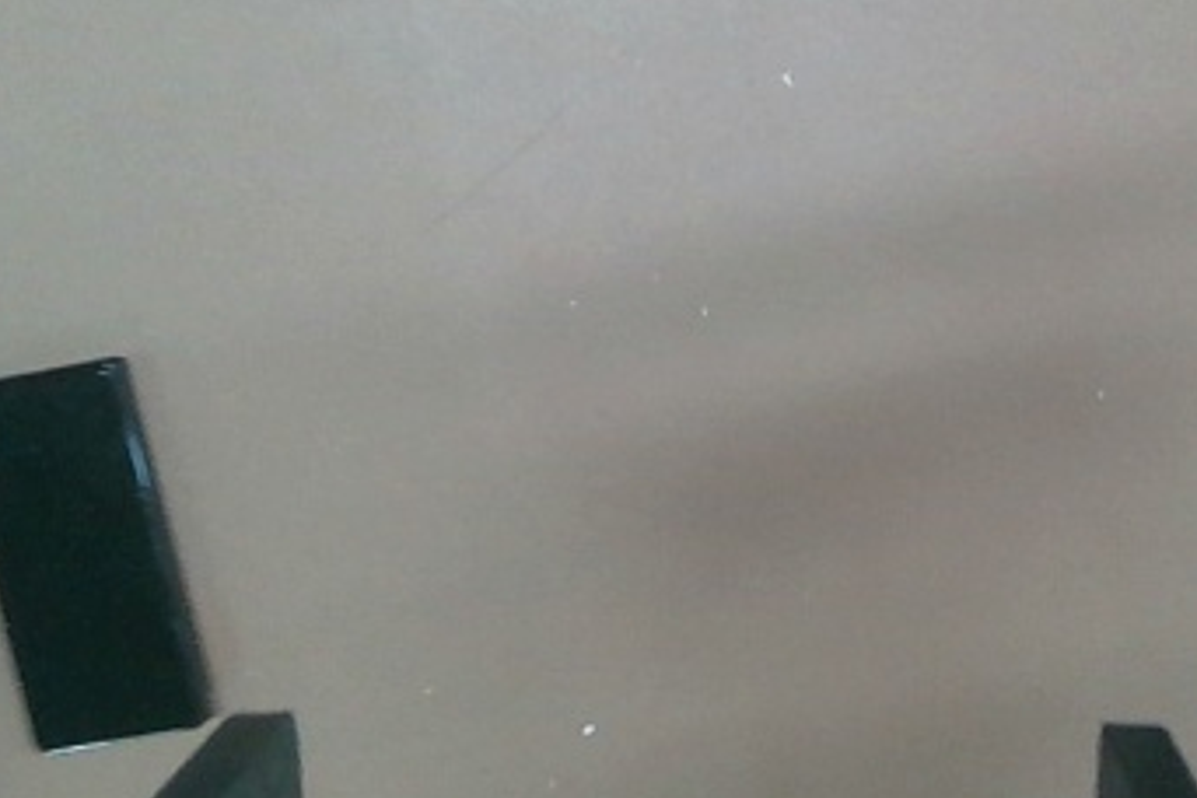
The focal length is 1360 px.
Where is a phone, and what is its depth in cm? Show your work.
Position in the image: (75, 547)
Opposite edges: (31, 371), (130, 735)
Size in the image = sqrt((130 - 31)^2 + (735 - 371)^2) = 377 px
Real size ≈ 15.9 cm
Depth = focal length * real size / size in the image = 1360 * 15.9 / 377 = 57.4 cm
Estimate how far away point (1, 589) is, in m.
0.553
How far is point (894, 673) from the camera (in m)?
0.571
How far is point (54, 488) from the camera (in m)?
0.547
